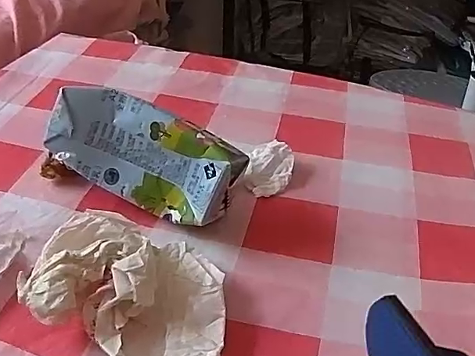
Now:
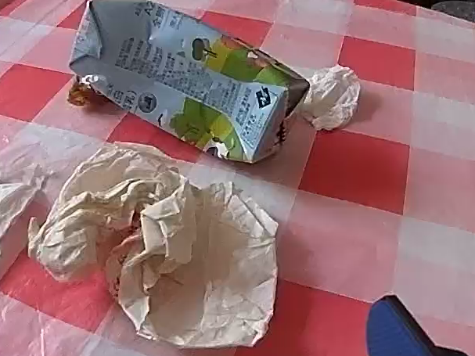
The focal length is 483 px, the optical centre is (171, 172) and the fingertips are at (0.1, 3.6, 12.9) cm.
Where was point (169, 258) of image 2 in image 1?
[136, 303]
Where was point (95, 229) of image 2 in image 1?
[73, 280]
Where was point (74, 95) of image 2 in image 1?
[46, 169]
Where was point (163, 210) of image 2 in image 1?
[130, 264]
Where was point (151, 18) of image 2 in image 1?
[115, 104]
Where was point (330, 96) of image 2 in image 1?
[268, 168]
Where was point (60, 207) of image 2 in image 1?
[43, 263]
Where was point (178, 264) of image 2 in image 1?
[144, 307]
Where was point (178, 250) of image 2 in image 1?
[143, 296]
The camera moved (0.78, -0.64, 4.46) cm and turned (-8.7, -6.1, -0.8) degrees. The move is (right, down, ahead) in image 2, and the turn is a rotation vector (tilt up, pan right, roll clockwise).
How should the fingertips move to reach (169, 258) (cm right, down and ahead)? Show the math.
Same point in image 1: (136, 303)
Lens distortion: too large to triangulate
Estimated depth ≈ 18.6 cm
Right of the camera = (x - centre x) * depth / focal length = (169 - 171) * 18.6 / 483 = -0.1 cm
Down from the camera = (y - centre y) * depth / focal length = (258 - 172) * 18.6 / 483 = 3.3 cm
From the fingertips = (right, down, depth) - fingertips = (-0.1, 3.3, 18.6) - (0.1, 3.6, 12.9) = (-0.2, -0.3, 5.7) cm
Between the fingers? no
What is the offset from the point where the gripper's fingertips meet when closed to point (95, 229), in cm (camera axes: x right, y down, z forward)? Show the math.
Same point in image 1: (73, 280)
Lens distortion: small
Without the rotation = (73, 280) rotated by (8.7, 6.1, 0.8) degrees = (126, 203)
Shift in x = 126 - 95 = 31 px
Pixels from centre = 126 - 171 = -45 px
Depth = (focal length * move right - pixels from centre * move ahead) / shift = (483 * 0.78 - (-45) * 4.46) / 31 = (376.74 - (-200.7)) / 31 = 577.44 / 31 = 18.6 cm
Right of the camera = (x - centre x) * depth / focal length = (95 - 171) * 18.6 / 483 = -2.9 cm
Down from the camera = (y - centre y) * depth / focal length = (229 - 172) * 18.6 / 483 = 2.2 cm
From the fingertips = (right, down, depth) - fingertips = (-2.9, 2.2, 18.6) - (0.1, 3.6, 12.9) = (-3.0, -1.4, 5.7) cm
Between the fingers? no
